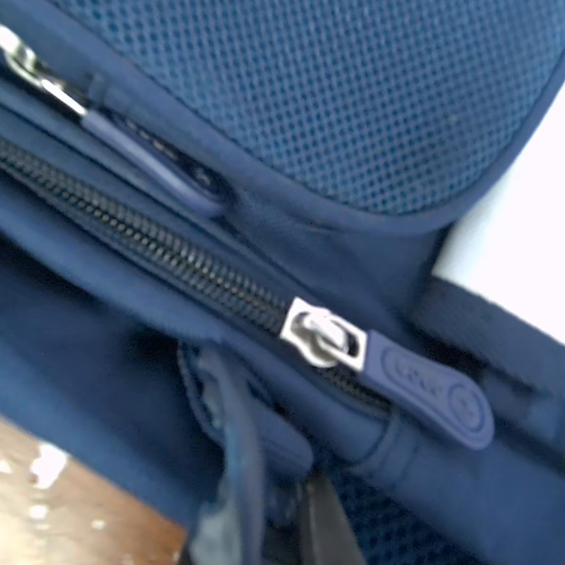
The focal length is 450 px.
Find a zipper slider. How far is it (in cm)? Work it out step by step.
Pixel: (420, 383)
Edge pixels: (287, 316), (494, 425)
Apparent size = sqrt((494 - 287)^2 + (425 - 316)^2) = 234 px
Real size ≈ 5.1 cm
Depth = focal length * real size / apparent size = 450 * 5.1 / 234 = 9.8 cm
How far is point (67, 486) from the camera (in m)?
0.14
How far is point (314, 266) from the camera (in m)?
0.10
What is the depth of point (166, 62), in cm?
7.9
